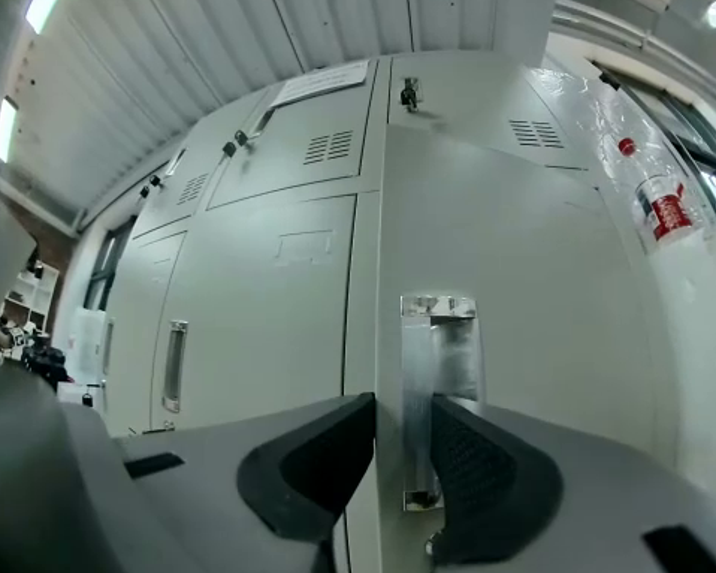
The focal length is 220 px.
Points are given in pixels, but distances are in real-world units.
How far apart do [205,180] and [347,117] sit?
28.6 centimetres

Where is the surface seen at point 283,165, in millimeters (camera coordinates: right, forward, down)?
(-116, 315, -178)

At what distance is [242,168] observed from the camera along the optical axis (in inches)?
13.73

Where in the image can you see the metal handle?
(438, 374)

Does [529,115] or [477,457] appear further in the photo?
[529,115]

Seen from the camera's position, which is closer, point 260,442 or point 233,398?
point 260,442

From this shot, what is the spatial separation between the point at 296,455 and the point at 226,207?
0.361 metres

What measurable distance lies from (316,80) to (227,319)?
536 mm

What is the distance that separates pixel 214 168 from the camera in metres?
0.386

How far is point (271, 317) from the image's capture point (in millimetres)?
229

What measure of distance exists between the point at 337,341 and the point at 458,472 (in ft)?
0.471

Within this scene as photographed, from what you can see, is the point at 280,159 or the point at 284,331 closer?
the point at 284,331

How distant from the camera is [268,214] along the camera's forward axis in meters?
0.283

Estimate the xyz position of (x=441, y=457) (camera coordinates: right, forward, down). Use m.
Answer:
(0.036, 0.086, 0.081)

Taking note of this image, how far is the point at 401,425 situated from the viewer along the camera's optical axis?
0.104 metres

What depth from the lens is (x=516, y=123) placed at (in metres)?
0.228

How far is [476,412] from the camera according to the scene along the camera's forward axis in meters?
0.077

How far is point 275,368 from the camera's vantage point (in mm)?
210
